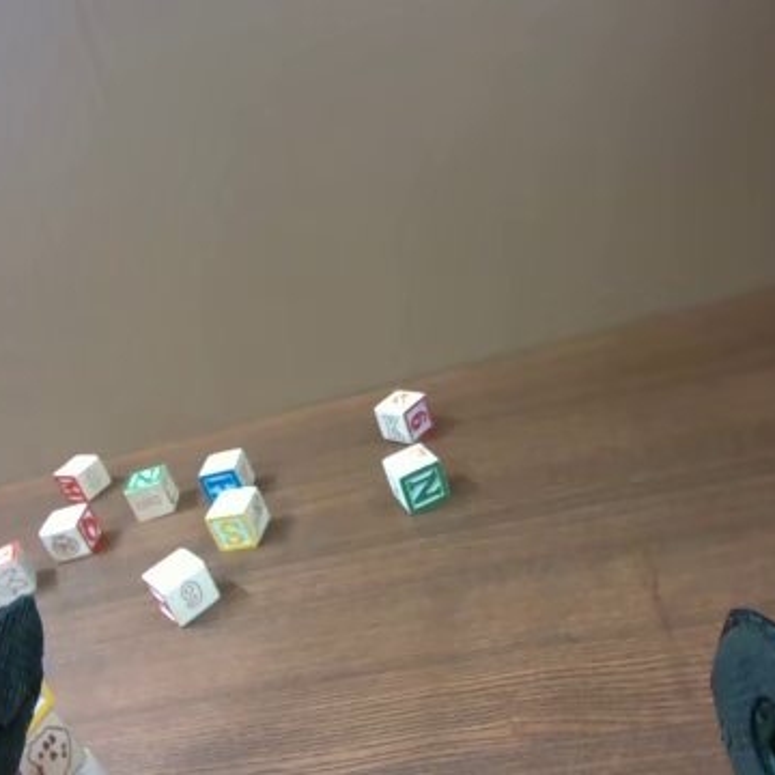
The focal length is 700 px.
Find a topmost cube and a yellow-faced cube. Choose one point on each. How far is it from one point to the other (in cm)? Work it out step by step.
Topmost cube: at (401, 412), depth ≈ 52.9 cm
Yellow-faced cube: at (240, 515), depth ≈ 46.5 cm
Gap in the image plane ≈ 12.8 cm
Depth gap = 52.9 - 46.5 = 6.4 cm
Straight-line distance = √(gap in the image plane² + depth gap²) = √(12.8² + 6.4²) = 14.3 cm
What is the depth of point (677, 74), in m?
0.534
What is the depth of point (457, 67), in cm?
53.7
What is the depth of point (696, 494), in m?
0.391
